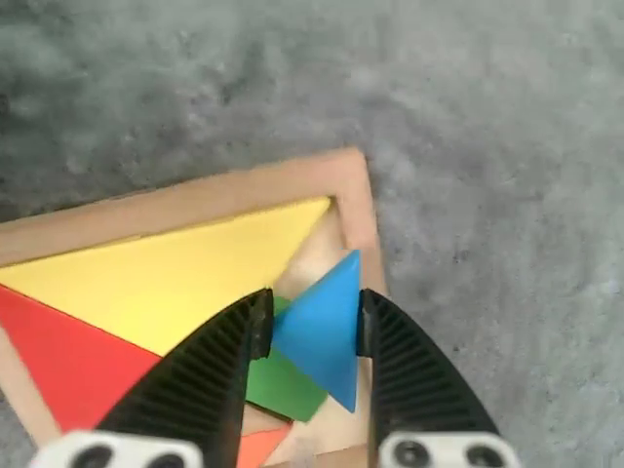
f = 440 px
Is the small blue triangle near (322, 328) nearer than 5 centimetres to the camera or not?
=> No
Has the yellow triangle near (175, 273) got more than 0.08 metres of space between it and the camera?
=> Yes
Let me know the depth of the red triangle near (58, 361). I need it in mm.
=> 140 millimetres
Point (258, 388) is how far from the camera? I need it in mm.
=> 153 millimetres
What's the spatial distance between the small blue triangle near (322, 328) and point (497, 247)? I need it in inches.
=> 2.9 inches
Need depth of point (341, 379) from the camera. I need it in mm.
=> 125 millimetres
